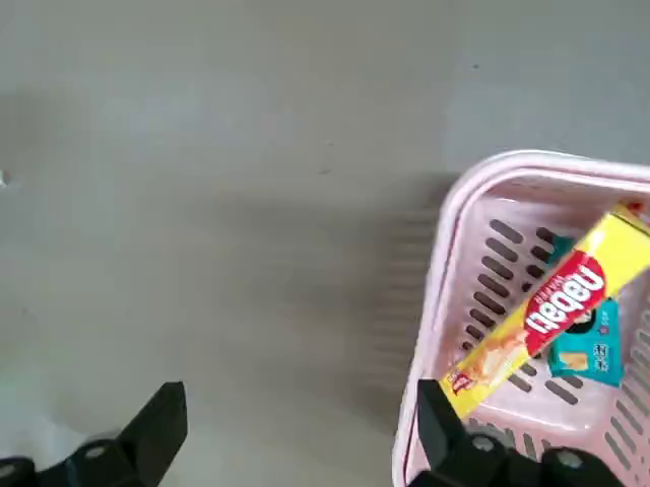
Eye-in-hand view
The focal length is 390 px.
### How much depth separates pixel (351,166) from pixel (40,329)?
a) 190 mm
b) 356 mm
a)

### how far is it pixel (455,467) to pixel (351,166)
a) 350 mm
b) 536 mm
c) 228 mm
a)

### From where this photo was taken, how far away is pixel (135,86)?
a) 57 mm
b) 116 mm
c) 235 mm
d) 476 mm
d)

